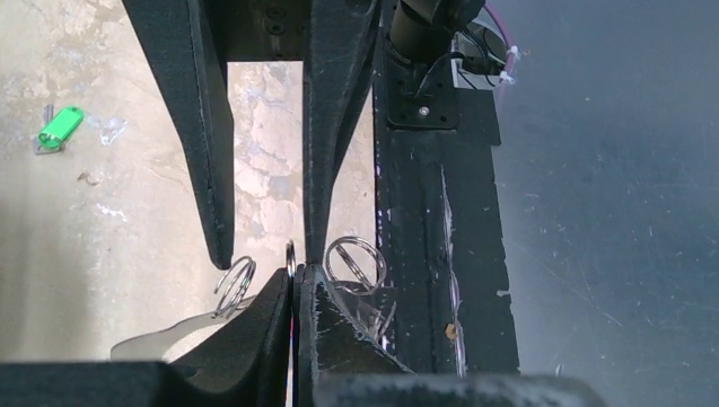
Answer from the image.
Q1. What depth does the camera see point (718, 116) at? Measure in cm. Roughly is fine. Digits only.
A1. 54

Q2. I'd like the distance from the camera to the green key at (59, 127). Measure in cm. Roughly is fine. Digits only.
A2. 42

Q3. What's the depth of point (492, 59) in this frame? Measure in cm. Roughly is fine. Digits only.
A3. 52

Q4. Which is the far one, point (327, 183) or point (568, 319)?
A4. point (568, 319)

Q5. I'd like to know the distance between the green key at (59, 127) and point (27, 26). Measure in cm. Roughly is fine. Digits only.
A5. 14

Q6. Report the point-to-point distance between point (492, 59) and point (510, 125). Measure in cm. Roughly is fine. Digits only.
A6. 8

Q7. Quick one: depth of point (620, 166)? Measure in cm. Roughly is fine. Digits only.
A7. 49

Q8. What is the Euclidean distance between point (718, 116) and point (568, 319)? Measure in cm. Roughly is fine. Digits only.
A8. 31

